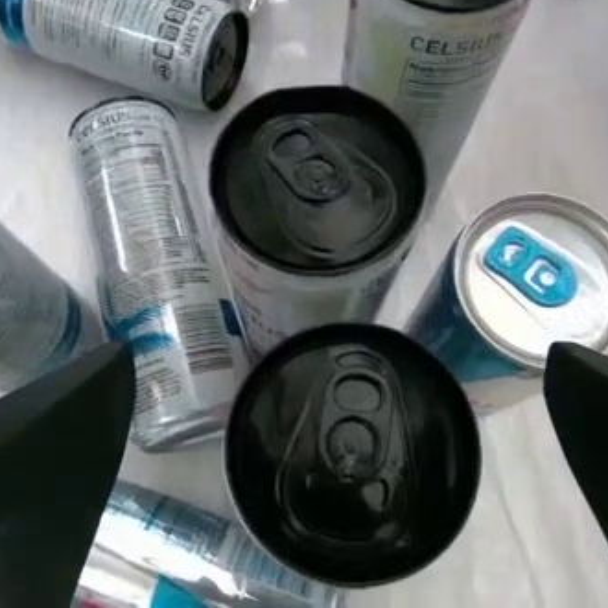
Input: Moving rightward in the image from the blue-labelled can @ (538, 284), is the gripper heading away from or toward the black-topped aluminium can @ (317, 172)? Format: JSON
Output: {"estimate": "away from"}
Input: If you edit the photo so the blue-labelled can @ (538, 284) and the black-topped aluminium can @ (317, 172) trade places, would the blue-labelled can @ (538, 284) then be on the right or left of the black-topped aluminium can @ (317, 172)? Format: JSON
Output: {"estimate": "left"}
